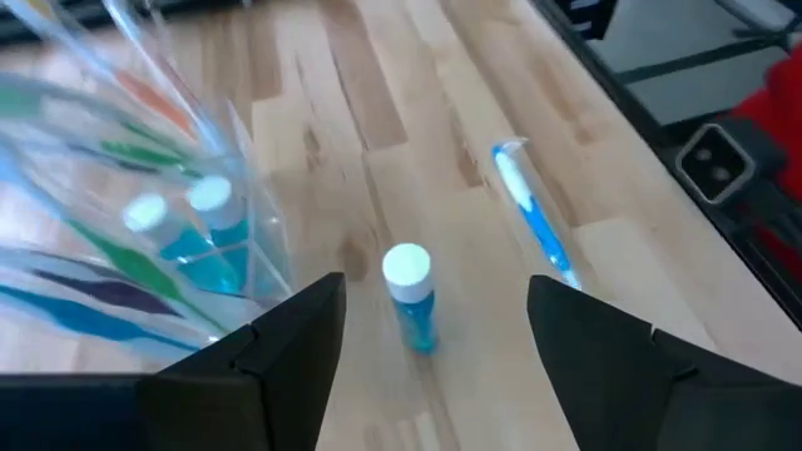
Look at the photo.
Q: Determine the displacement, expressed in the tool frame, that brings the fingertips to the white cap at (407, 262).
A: left 0.8 cm, down 2.4 cm and forward 7.7 cm
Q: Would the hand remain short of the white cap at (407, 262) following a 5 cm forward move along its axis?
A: yes
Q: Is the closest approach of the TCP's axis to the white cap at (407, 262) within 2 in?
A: yes
